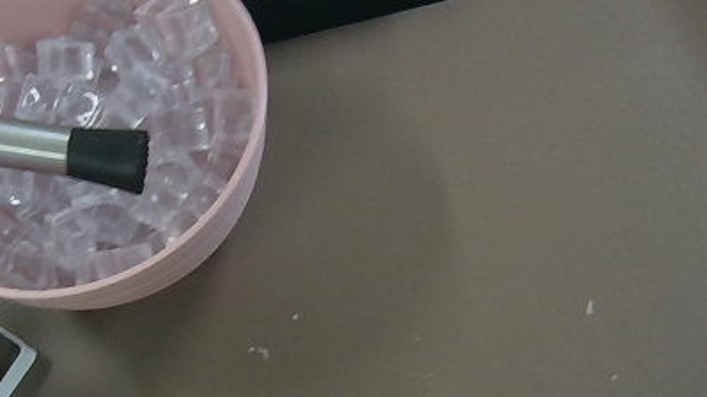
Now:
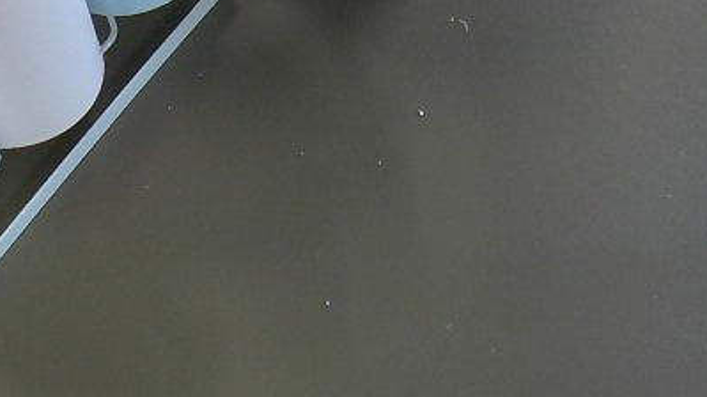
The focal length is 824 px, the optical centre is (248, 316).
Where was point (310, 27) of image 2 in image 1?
[119, 374]
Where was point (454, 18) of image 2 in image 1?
[254, 346]
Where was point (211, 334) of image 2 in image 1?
out of view
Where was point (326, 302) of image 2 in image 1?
out of view
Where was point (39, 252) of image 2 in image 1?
out of view
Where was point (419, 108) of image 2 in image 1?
out of view
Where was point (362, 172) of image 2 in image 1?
out of view
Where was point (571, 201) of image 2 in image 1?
out of view
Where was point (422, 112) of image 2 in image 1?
out of view
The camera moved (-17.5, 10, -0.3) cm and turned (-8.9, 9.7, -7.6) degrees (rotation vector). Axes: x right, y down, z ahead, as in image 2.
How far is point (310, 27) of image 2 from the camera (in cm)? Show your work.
In image 1: (119, 374)
Lens distortion: small
With the camera's turn undone = (119, 374) rotated by (8.9, -9.7, 7.6) degrees = (-28, 218)
Disparity in x = -28 - 310 = -338 px
Pixels from centre = -28 - 248 = -276 px
Depth = (focal length * move right - pixels from centre * move ahead) / disparity = (824 * (-17.5) - (-276) * (-0.3)) / (-338) = (-14420 - 82.8) / (-338) = -14502.8 / (-338) = 42.9 cm
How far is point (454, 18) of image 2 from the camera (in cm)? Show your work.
In image 1: (254, 346)
Lens distortion: small
With the camera's turn undone = (254, 346) rotated by (8.9, -9.7, 7.6) degrees = (118, 208)
Disparity in x = 118 - 454 = -336 px
Pixels from centre = 118 - 248 = -130 px
Depth = (focal length * move right - pixels from centre * move ahead) / disparity = (824 * (-17.5) - (-130) * (-0.3)) / (-336) = (-14420 - 39) / (-336) = -14459 / (-336) = 43.0 cm
